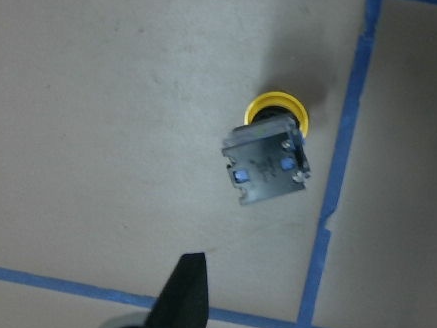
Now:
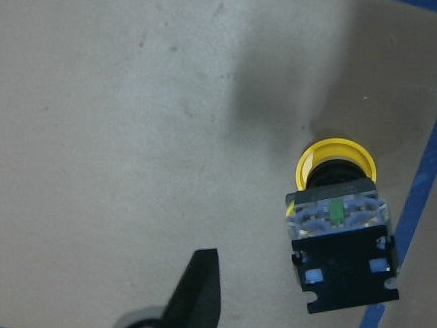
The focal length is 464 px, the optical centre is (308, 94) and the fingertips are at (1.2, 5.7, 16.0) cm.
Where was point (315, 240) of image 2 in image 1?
[238, 147]
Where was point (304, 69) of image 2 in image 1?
[243, 38]
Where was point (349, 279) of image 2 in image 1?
[267, 176]
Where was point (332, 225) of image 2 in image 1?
[252, 138]
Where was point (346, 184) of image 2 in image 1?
[271, 117]
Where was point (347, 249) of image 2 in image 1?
[264, 153]
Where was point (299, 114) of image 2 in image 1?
[243, 75]
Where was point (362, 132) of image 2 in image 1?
[293, 85]
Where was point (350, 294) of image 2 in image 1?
[271, 190]
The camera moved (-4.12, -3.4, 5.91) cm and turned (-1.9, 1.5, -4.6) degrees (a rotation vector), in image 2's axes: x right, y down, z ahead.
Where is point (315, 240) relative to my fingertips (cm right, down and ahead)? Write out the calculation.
Same point in image 1: (238, 147)
Lens distortion: small
Corrected for the turn = (238, 147) rotated by (1.9, -1.5, 4.6) degrees = (222, 125)
Parallax in y = 125 − 240 = -115 px
Pixels from centre = 125 − 94 = 31 px
Depth = (focal length × move down − pixels from centre × move ahead) ÷ parallax = (464 × (-3.4) − 31 × 5.91) ÷ (-115) = (-1577.6 − 183.21) ÷ (-115) = -1760.81 ÷ (-115) = 15.3 cm
Right of the camera = (x − centre x) × depth ÷ focal length = (315 − 308) × 15.3 ÷ 464 = 0.2 cm
Down from the camera = (y − centre y) × depth ÷ focal length = (240 − 94) × 15.3 ÷ 464 = 4.8 cm
From the fingertips = (right, down, depth) − fingertips = (0.2, 4.8, 15.3) − (1.2, 5.7, 16.0) = (-1.0, -0.9, -0.7) cm
Between the fingers? maybe
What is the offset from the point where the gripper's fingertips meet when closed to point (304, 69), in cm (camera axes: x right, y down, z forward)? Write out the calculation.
Same point in image 1: (243, 38)
Lens distortion: small
Corrected for the turn = (243, 38) rotated by (1.9, -1.5, 4.6) degrees = (236, 17)
Parallax in x = 236 − 304 = -68 px
Pixels from centre = 236 − 308 = -72 px
Depth = (focal length × move right − pixels from centre × move ahead) ÷ parallax = (464 × (-4.12) − (-72) × 5.91) ÷ (-68) = (-1911.68 − (-425.52)) ÷ (-68) = -1486.16 ÷ (-68) = 21.9 cm
Right of the camera = (x − centre x) × depth ÷ focal length = (304 − 308) × 21.9 ÷ 464 = -0.2 cm
Down from the camera = (y − centre y) × depth ÷ focal length = (69 − 94) × 21.9 ÷ 464 = -1.2 cm
From the fingertips = (right, down, depth) − fingertips = (-0.2, -1.2, 21.9) − (1.2, 5.7, 16.0) = (-1.4, -6.9, 5.9) cm
Between the fingers? no
